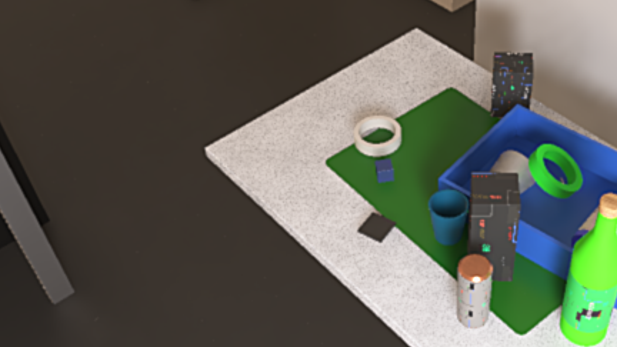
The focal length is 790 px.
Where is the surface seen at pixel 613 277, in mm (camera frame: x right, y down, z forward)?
(440, 151, 1107)

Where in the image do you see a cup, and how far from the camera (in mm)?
(449, 207), 1408 mm

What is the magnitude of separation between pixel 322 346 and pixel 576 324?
48.96 inches

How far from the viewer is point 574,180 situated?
140.9 centimetres

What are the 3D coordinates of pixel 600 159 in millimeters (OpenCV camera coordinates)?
(553, -26, 1446)

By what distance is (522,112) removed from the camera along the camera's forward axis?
152.6 centimetres

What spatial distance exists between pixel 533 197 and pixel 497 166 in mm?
100

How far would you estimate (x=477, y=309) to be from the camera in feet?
4.065

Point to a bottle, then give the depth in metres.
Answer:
[594,277], 1.109 metres

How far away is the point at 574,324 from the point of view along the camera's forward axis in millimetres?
1206

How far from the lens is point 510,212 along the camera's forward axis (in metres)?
1.209

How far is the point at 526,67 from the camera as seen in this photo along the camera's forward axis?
1540mm

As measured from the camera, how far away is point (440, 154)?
5.134 feet

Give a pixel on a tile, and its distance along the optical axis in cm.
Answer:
[376, 227], 144.3 cm

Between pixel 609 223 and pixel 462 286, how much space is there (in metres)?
0.259

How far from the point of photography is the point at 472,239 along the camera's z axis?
1.266 m
